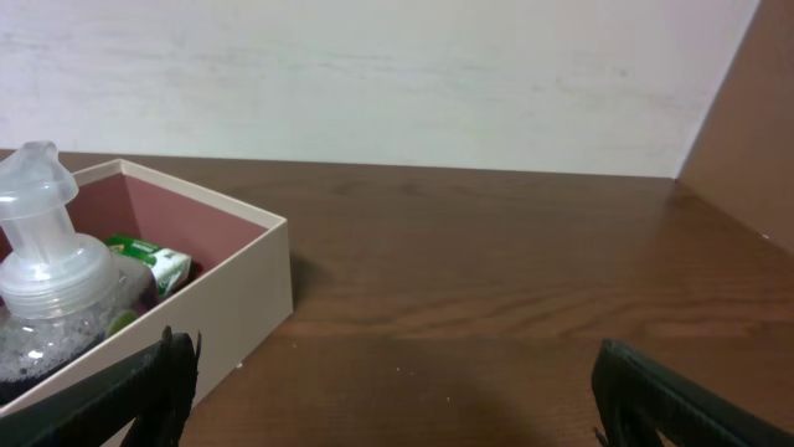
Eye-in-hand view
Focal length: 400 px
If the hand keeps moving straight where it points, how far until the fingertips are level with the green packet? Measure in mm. Roughly 223 mm
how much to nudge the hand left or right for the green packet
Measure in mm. 194 mm to the left
